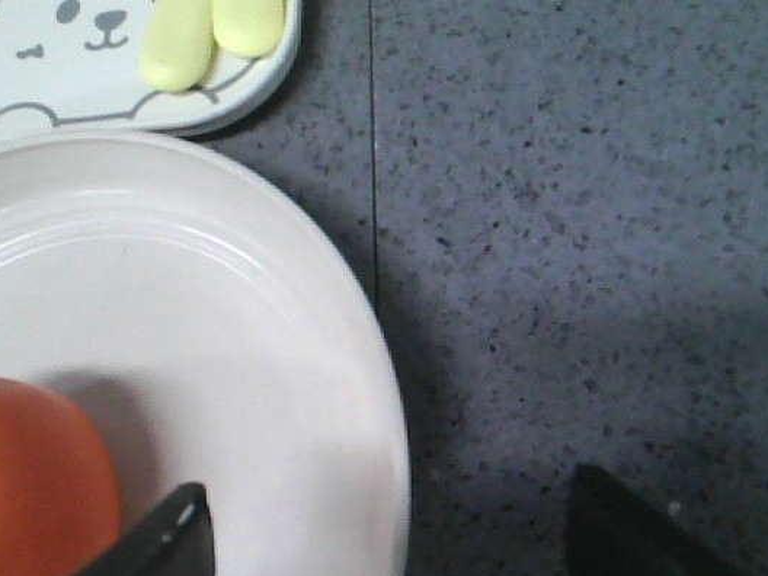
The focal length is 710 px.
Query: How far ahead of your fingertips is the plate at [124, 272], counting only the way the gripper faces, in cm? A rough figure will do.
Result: Roughly 10 centimetres.
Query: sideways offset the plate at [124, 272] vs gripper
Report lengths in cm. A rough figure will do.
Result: Close to 7 centimetres to the left.
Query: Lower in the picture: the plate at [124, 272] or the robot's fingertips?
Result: The robot's fingertips are lower in the picture.
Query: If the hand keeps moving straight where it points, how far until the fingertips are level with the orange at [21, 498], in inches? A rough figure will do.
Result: 1 inch from the fingertips.
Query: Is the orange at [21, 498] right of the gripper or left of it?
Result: That's left.
